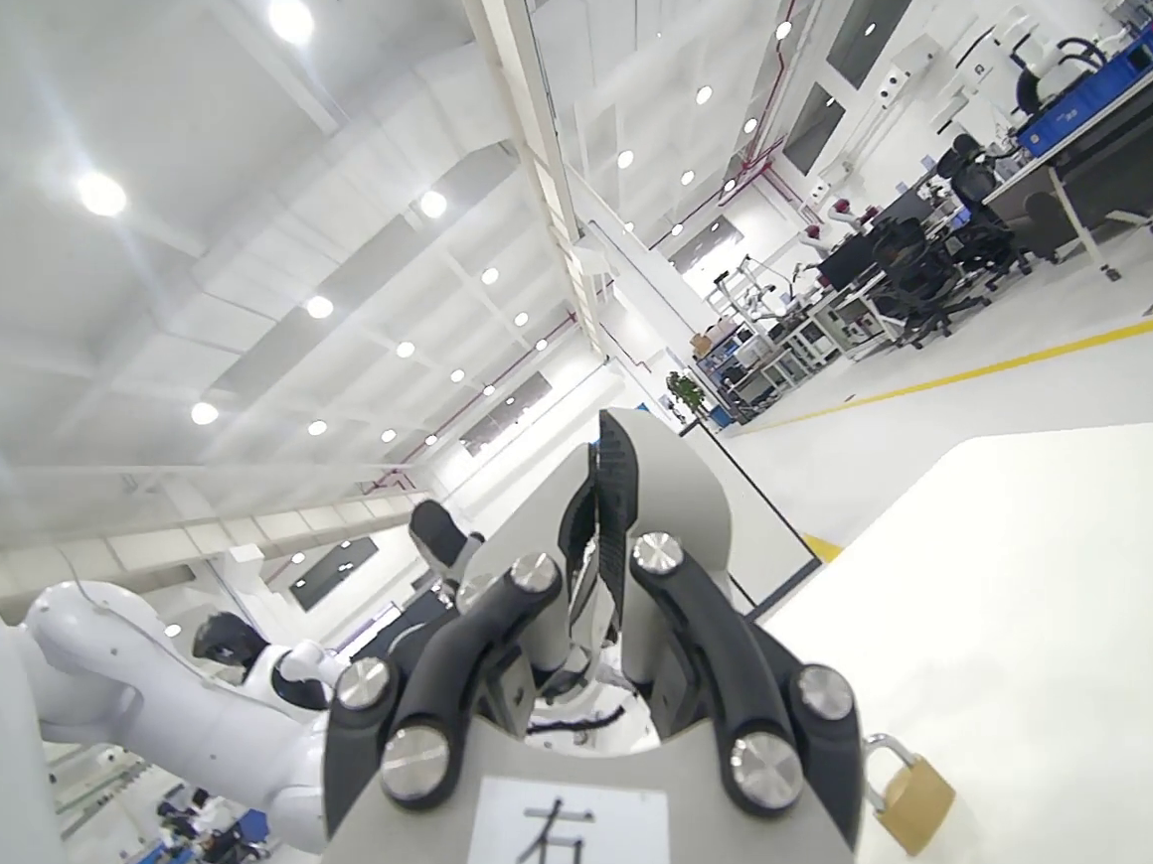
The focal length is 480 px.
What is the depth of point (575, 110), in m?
4.302
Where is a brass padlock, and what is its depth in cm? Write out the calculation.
Location: (911, 798)
Edges: (874, 814), (927, 761)
Size in pixels = √((927 - 874)² + (814 - 761)²) = 75 px
Real size ≈ 4.3 cm
Distance = focal length · real size / size in pixels = 480 · 4.3 / 75 = 27.5 cm
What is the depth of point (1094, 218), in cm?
257.4
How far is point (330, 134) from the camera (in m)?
3.295
